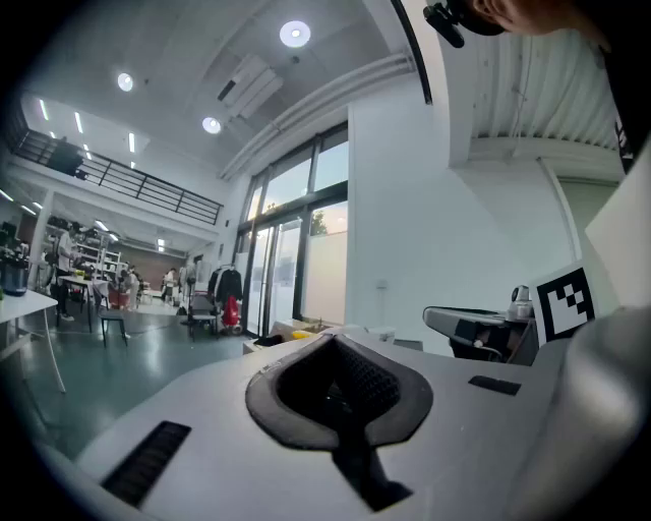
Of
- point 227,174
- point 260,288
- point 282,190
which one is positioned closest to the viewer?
point 260,288

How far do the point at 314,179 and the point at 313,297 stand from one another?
6.918ft

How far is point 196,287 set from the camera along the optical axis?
3.227 meters

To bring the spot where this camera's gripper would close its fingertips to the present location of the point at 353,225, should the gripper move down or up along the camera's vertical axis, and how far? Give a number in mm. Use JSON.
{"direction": "up", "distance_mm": 399}

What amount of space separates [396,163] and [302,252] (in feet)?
5.847

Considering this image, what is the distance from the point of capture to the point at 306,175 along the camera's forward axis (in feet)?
9.532

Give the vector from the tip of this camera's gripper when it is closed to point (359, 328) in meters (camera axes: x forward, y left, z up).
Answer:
(0.729, -0.175, -0.361)

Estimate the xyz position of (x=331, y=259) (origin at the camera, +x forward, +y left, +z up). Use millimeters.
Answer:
(2140, -44, -45)

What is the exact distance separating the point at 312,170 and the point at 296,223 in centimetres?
110.6

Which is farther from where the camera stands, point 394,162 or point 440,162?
point 394,162

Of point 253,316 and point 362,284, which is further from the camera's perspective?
point 253,316

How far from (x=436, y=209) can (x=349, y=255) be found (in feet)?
3.192

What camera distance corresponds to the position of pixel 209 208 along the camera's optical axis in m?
4.122

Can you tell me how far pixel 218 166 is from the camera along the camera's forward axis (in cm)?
414.6

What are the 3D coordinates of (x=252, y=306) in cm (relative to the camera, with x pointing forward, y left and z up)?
(291.0, 154.1, -103.0)

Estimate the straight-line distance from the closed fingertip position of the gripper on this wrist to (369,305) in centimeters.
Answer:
141.5

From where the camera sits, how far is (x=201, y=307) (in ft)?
7.808

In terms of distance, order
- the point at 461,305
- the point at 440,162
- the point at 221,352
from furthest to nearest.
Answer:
the point at 221,352 > the point at 440,162 > the point at 461,305

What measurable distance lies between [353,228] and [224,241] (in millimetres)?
3635

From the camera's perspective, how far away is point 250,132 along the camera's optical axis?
3.691 metres

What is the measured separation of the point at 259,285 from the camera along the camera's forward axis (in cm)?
289.4

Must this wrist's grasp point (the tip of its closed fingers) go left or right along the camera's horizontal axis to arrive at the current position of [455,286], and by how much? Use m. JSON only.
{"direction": "right", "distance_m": 1.033}

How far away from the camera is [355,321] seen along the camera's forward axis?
1440 mm

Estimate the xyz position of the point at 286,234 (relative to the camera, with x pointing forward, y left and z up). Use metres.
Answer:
(2.784, 0.768, 0.410)

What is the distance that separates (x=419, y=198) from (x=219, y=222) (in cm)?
536.0

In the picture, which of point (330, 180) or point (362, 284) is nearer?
point (362, 284)

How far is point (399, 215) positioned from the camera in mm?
1418
